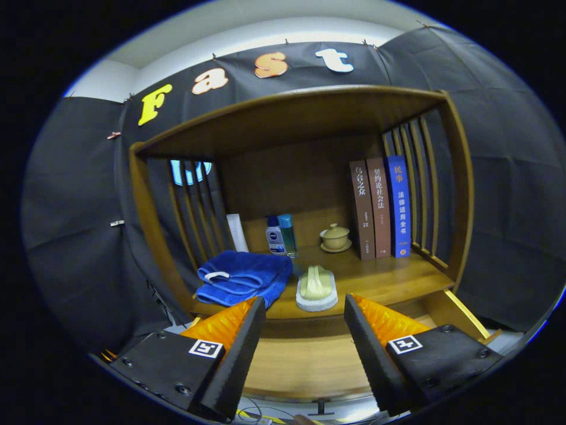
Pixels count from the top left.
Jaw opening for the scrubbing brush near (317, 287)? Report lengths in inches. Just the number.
2.8
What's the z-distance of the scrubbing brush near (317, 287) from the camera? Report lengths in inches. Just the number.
11.9
